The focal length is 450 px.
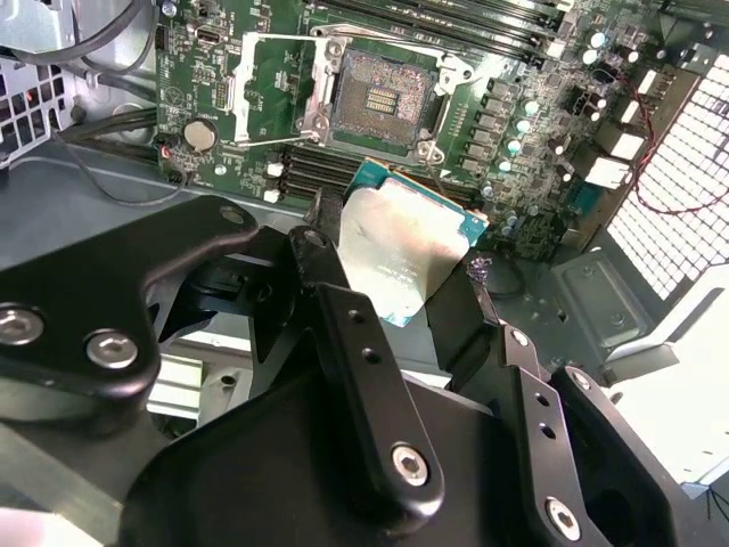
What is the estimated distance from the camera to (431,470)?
6.4 centimetres

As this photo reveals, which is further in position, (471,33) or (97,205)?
(97,205)

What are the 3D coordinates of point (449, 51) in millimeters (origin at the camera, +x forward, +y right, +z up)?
(270, 52, 132)

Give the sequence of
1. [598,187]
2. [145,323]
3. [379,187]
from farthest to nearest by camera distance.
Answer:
[598,187] → [379,187] → [145,323]

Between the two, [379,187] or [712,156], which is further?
[712,156]

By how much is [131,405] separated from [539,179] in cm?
31.2

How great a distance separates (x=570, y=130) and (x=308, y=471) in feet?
0.984

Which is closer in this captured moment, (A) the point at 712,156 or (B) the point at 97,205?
(A) the point at 712,156

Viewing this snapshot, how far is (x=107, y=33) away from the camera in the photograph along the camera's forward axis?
22.0 cm

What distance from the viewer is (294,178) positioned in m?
0.318

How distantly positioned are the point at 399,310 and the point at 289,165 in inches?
7.67

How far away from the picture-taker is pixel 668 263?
241 mm

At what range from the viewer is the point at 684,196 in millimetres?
240

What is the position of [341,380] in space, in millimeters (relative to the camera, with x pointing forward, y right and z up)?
(73, -3, -18)

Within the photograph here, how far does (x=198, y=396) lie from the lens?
44.5 cm

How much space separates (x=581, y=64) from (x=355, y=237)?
22.1 cm

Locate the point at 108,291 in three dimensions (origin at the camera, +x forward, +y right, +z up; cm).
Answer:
(7.1, -4.0, -0.3)

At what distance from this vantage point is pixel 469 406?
0.292ft

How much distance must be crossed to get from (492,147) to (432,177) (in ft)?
0.147

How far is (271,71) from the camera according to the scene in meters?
0.281

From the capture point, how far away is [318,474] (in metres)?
0.064

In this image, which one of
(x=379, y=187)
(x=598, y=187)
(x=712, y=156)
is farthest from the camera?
(x=598, y=187)
